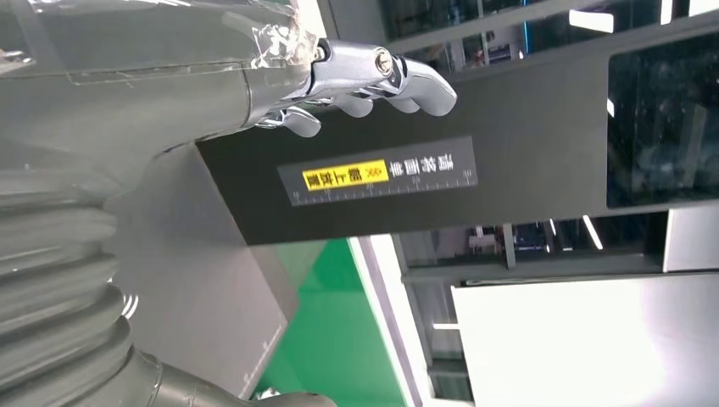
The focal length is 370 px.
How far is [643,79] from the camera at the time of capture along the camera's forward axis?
0.868ft
